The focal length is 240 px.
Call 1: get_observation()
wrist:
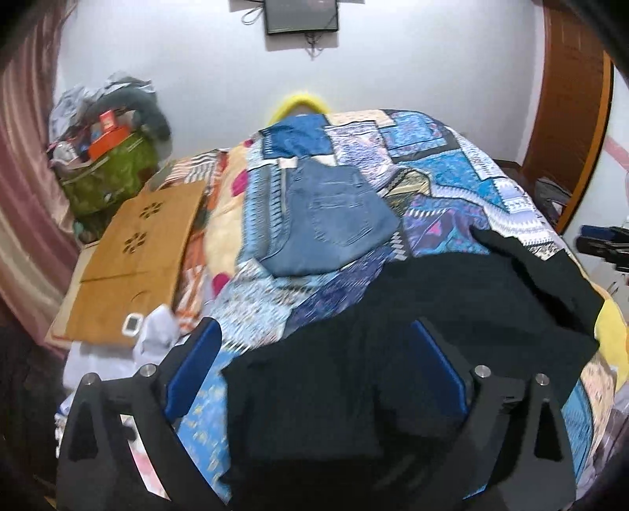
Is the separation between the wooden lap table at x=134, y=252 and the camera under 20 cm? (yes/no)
no
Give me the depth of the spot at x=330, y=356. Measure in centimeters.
approximately 21.5 cm
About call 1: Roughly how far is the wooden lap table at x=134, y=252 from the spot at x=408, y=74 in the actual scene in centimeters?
approximately 169.9 cm
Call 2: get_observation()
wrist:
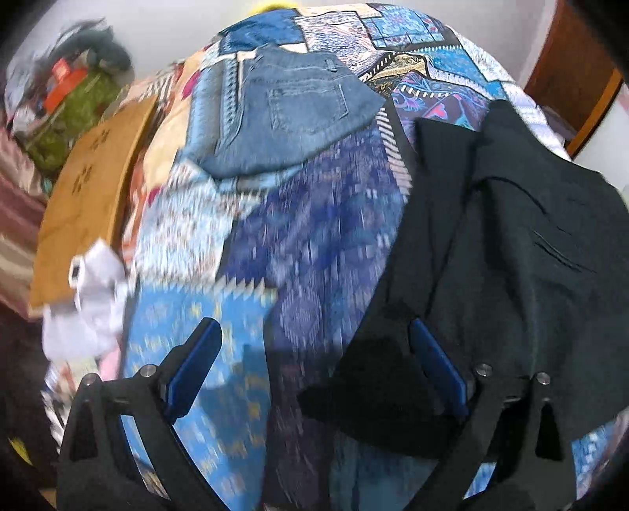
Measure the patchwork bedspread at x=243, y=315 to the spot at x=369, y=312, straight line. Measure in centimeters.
approximately 10.3 cm
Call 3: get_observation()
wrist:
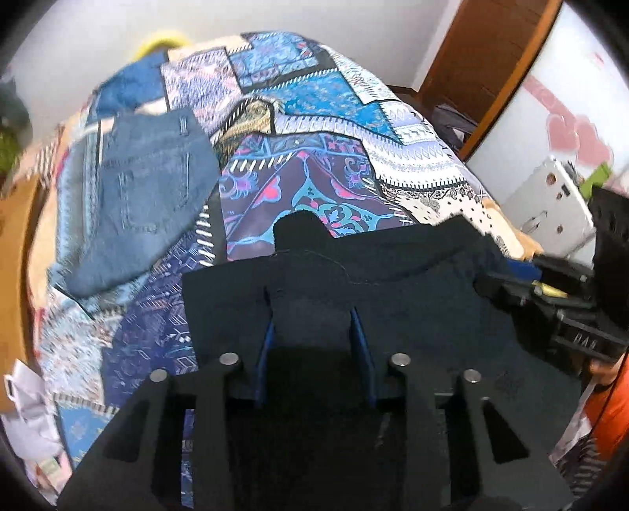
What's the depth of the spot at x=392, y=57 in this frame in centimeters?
approximately 142.2 cm
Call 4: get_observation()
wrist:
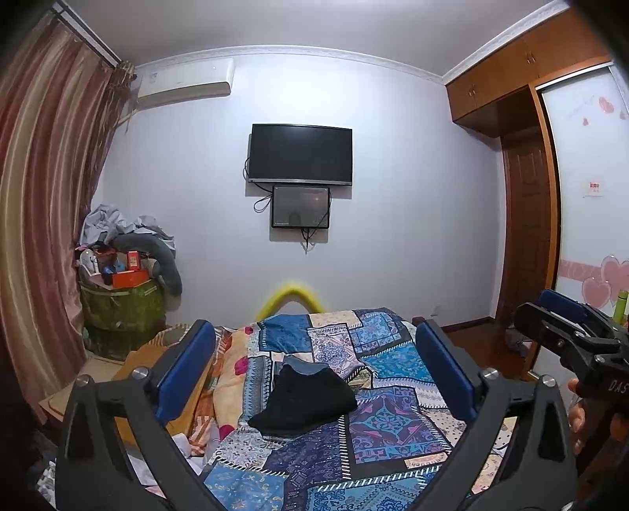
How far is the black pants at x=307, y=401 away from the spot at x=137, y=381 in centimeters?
approximately 56.6 cm
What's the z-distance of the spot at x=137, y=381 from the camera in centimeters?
approximately 6.7 cm
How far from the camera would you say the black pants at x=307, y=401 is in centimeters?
approximately 52.9 cm
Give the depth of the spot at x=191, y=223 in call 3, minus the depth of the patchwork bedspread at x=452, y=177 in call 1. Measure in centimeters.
-22.2 cm
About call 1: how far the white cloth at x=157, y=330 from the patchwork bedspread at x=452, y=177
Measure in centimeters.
approximately 64.2 cm
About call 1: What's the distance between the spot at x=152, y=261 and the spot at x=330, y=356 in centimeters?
approximately 43.3 cm
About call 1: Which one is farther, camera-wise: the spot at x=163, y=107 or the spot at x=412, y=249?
the spot at x=163, y=107
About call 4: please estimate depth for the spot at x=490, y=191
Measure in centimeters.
approximately 194.6 cm
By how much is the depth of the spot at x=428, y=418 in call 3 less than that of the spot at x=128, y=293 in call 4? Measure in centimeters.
108.0 cm
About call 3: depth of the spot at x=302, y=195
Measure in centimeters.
approximately 23.0 cm
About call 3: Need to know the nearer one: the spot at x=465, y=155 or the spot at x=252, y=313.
the spot at x=252, y=313
